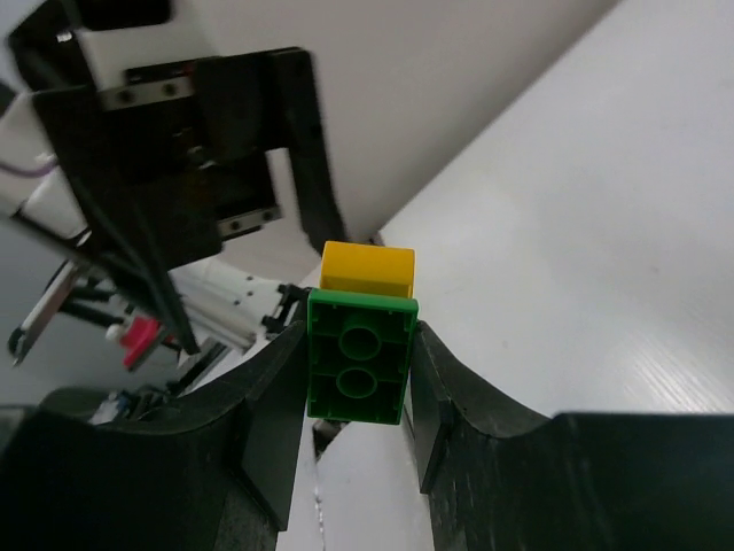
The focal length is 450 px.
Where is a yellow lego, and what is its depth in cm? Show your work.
Location: (356, 269)
Edges: (323, 264), (413, 274)
Span in pixels = √((413 - 323)² + (274 - 264)²) = 91 px
True span ≈ 3.0 cm
Depth = focal length × true span / span in pixels = 450 × 3.0 / 91 = 14.8 cm
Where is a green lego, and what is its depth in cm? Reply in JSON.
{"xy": [360, 333], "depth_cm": 13.8}
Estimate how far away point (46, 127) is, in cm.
18.2
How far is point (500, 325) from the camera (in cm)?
50.4
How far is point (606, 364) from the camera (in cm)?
39.4
